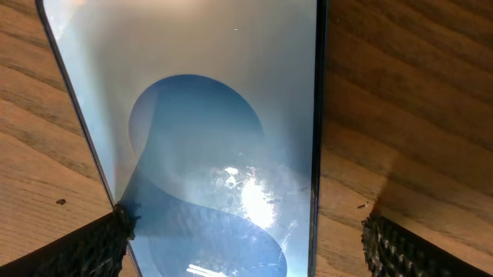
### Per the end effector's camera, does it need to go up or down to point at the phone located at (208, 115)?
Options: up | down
up

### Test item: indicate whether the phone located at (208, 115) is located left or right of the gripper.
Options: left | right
left

